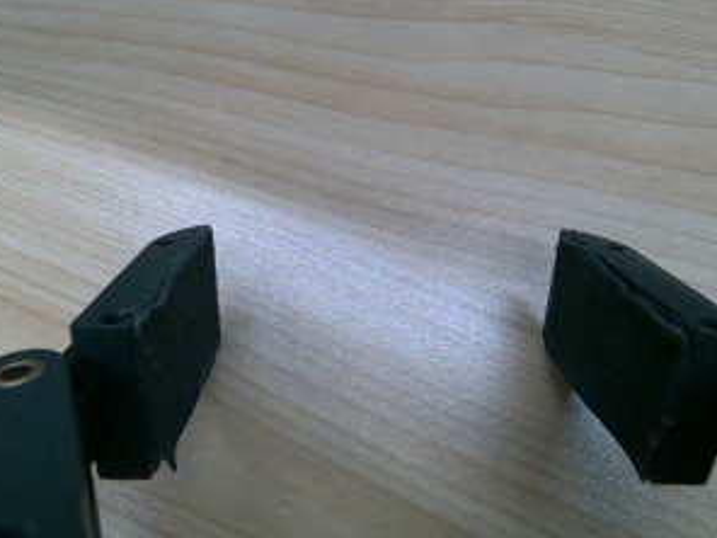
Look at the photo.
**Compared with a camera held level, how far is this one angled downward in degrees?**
64°

